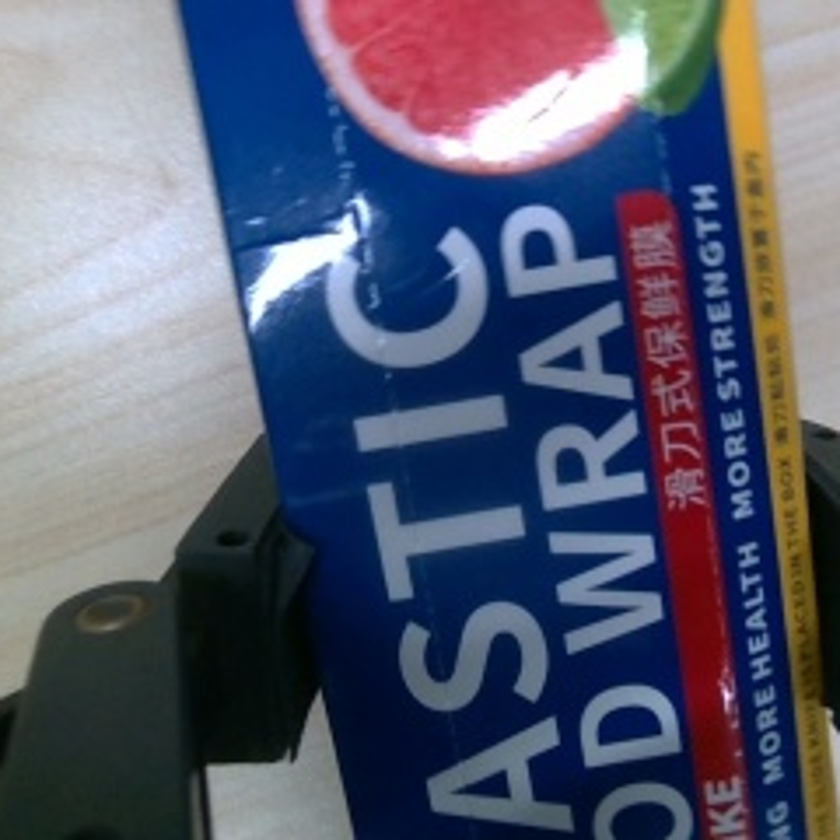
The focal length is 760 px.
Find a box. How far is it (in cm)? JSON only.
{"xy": [491, 162], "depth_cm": 7.1}
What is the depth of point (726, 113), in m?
0.072
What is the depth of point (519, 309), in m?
0.073
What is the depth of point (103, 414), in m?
0.116
